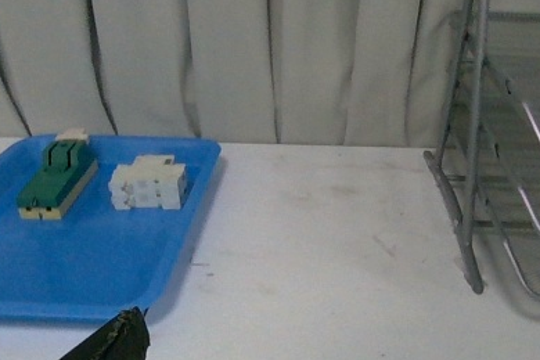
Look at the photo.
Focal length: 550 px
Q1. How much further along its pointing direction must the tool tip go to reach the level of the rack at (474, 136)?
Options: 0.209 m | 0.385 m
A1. 0.385 m

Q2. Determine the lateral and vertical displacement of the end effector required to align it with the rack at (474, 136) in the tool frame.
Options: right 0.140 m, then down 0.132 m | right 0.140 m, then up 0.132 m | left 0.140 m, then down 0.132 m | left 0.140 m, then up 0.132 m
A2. right 0.140 m, then down 0.132 m

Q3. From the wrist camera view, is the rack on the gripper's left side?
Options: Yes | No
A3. No

